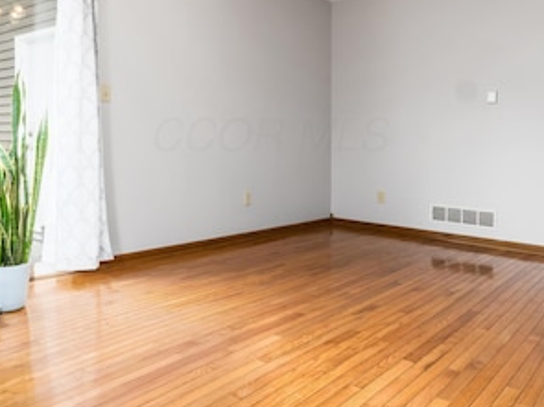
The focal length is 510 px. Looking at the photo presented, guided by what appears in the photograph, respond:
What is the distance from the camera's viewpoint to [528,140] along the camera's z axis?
16.0ft

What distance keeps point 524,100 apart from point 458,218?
136 centimetres

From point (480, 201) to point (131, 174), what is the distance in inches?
135

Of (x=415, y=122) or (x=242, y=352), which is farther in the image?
(x=415, y=122)

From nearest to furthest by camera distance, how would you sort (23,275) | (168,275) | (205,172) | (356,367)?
(356,367), (23,275), (168,275), (205,172)

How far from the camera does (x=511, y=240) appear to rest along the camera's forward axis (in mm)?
5058

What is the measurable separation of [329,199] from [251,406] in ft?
14.8

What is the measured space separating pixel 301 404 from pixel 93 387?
0.84 m

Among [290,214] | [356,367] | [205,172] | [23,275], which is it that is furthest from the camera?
[290,214]

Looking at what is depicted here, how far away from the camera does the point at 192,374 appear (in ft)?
7.53

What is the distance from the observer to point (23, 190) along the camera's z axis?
3.06 m

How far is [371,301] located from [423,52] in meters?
3.26

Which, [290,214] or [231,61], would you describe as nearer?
[231,61]

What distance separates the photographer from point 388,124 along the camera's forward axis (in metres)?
5.81

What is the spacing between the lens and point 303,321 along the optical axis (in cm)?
296

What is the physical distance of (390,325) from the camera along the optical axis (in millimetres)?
2937

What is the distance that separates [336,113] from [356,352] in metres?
4.16

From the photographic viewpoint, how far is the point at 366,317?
305cm

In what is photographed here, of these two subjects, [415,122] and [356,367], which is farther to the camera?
[415,122]

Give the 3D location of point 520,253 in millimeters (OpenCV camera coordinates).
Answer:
(2348, 436, 4940)

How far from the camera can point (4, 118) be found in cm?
350

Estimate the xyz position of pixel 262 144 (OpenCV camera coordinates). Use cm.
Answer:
(-10, -65, 539)

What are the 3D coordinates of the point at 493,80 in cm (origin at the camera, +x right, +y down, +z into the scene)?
(223, -126, 503)
